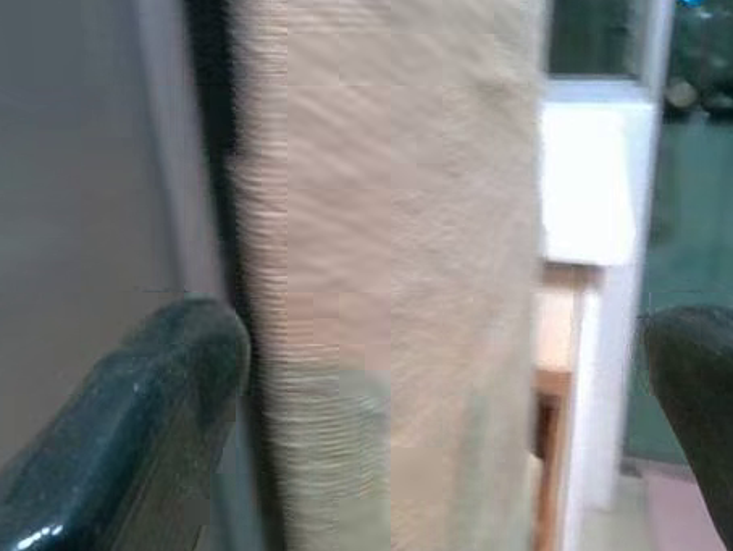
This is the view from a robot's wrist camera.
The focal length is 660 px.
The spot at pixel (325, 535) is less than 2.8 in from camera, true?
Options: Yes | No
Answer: No
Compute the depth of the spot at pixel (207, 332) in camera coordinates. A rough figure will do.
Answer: 3 in.
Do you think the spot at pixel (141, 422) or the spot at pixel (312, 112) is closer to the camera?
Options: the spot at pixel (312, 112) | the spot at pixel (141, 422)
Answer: the spot at pixel (141, 422)
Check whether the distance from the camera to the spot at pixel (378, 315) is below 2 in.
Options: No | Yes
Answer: No
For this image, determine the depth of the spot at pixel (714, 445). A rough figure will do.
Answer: 3 in.
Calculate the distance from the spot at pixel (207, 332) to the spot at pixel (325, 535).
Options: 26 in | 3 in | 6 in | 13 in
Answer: 3 in
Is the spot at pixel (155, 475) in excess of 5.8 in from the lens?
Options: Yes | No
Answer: No
